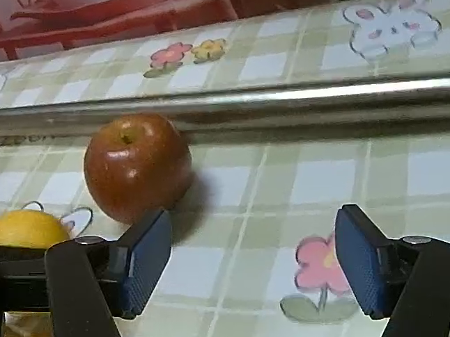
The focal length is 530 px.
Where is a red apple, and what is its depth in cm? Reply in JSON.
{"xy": [138, 159], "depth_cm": 28.4}
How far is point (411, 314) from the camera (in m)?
0.07
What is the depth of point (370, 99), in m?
0.30
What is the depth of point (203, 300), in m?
0.25
